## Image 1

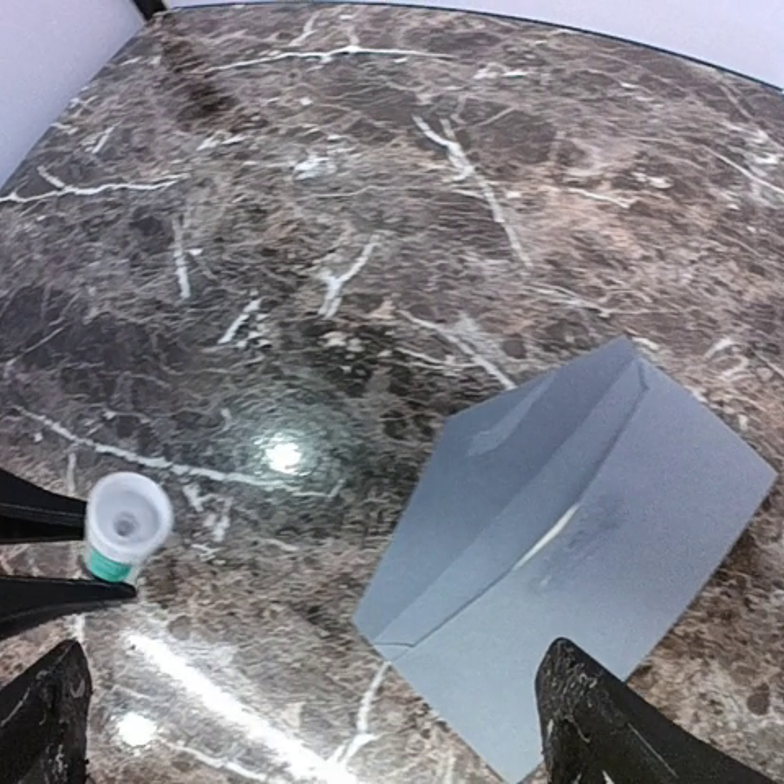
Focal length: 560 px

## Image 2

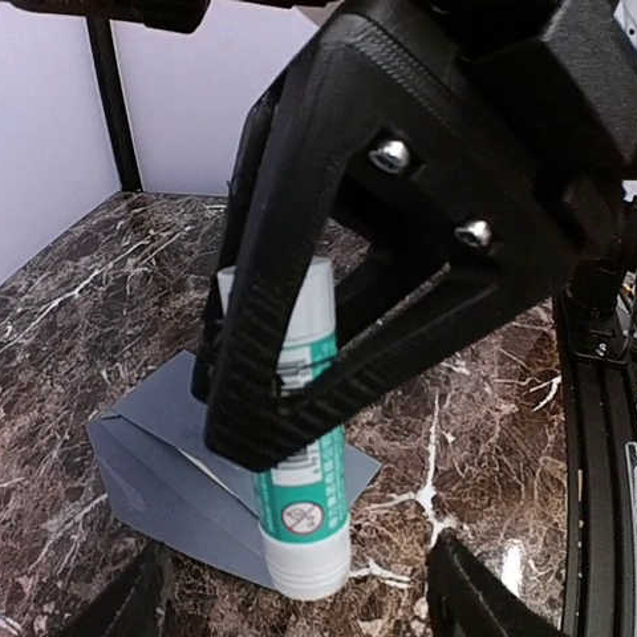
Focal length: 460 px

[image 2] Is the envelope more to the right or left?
Left
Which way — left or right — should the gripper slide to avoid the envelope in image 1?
Left
